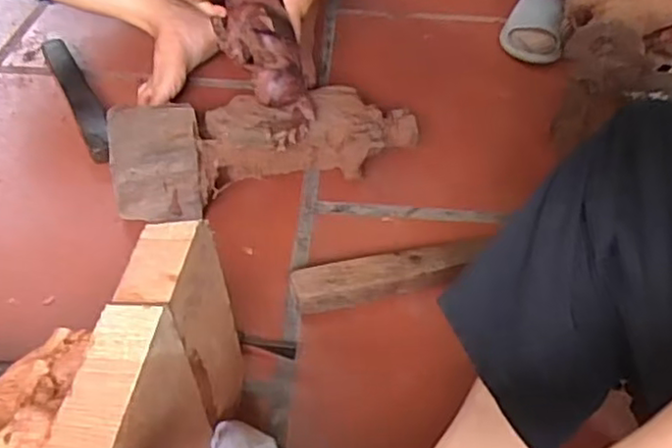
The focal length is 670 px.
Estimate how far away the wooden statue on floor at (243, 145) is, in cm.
83.2
